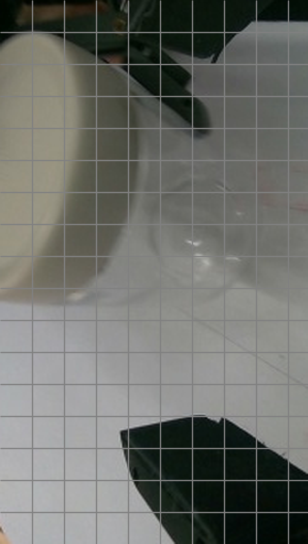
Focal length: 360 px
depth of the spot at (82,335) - 12.8 inches.
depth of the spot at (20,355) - 15.0 inches.
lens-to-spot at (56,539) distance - 12.9 inches.
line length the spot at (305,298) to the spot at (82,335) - 7.7 inches.
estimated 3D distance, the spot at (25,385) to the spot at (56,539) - 5.3 inches.
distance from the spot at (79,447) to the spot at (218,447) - 11.1 inches.
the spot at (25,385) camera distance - 14.7 inches.
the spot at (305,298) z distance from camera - 8.2 inches.
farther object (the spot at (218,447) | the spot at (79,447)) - The spot at (79,447).
